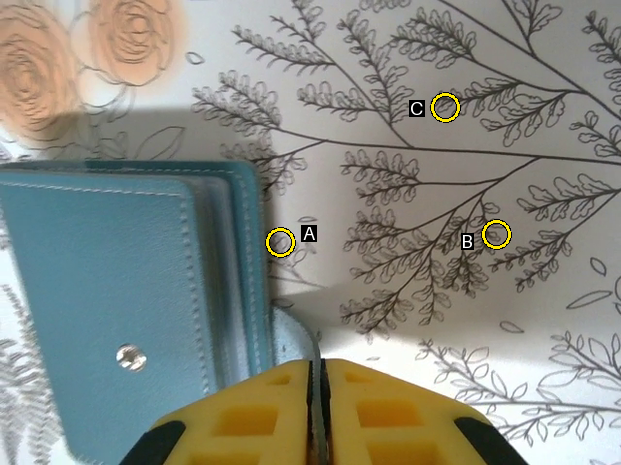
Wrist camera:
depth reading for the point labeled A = 10.6cm
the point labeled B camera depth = 8.9cm
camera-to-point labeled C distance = 8.4cm
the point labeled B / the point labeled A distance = 5.5cm
